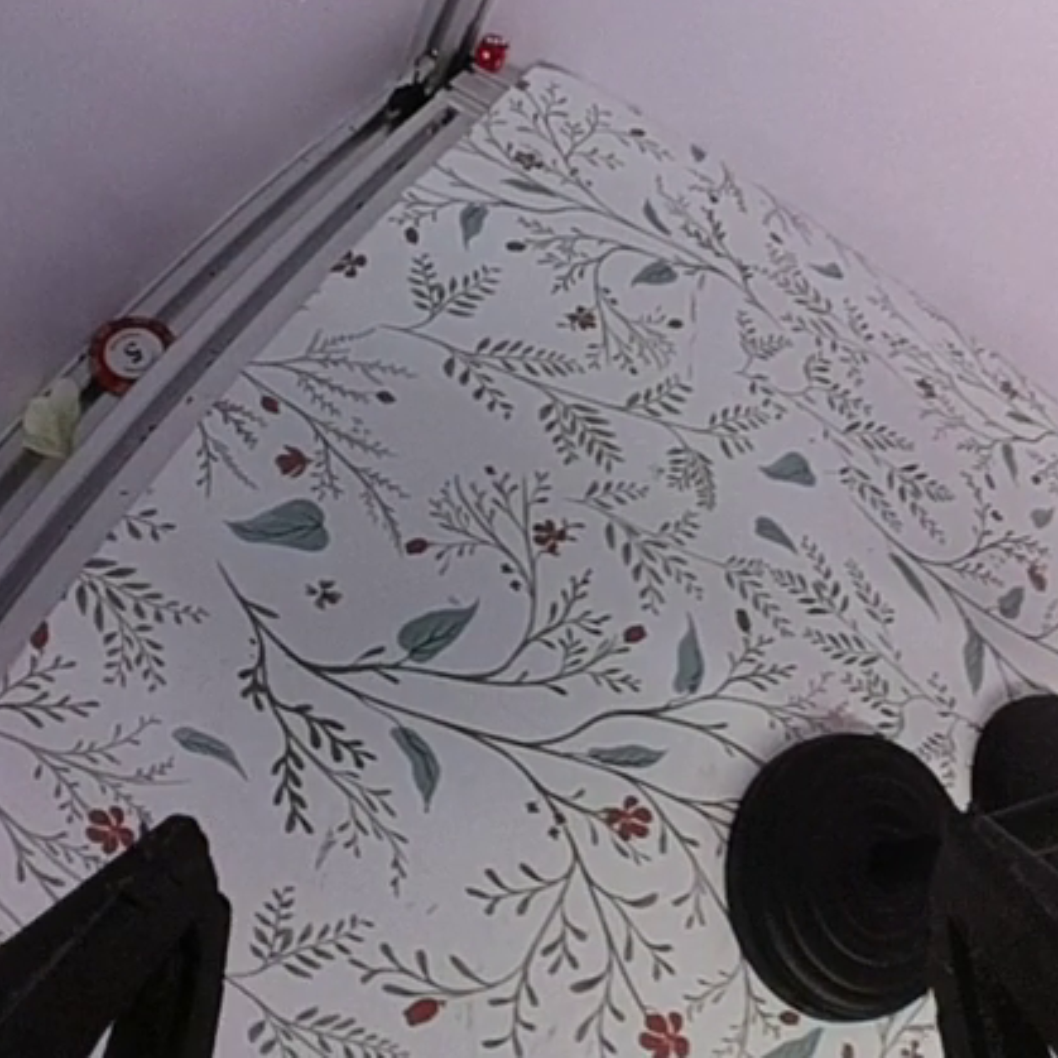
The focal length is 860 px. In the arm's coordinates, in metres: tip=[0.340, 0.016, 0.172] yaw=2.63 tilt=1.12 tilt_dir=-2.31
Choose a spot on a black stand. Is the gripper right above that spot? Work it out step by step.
Black stand: at (874, 895)
Going straight down, the gripper lands at: (340, 927)
Error right in the picture ≈ 0.181 m
Error up in the picture ≈ 0.011 m
Picture right, in the arm's axes = (cos(yaw), sin(yaw)) = (cos(2.63), sin(2.63)) = (-0.872, 0.490)
Picture up, in the arm's axes = (-sin(yaw), cos(yaw)) = (-0.490, -0.872)
Move = error right × picture right + error up × picture up = 0.181 × (-0.872, 0.490) + 0.011 × (-0.490, -0.872) = (-0.163, 0.079) m
Target = tip + move = (0.340, 0.016) + (-0.163, 0.079) = (0.177, 0.095) m
Length of the move = √((-0.163)² + 0.079²) = 0.181 m
Lined up (within 0.02 m)? 0.181 ≥ 0.02, so no
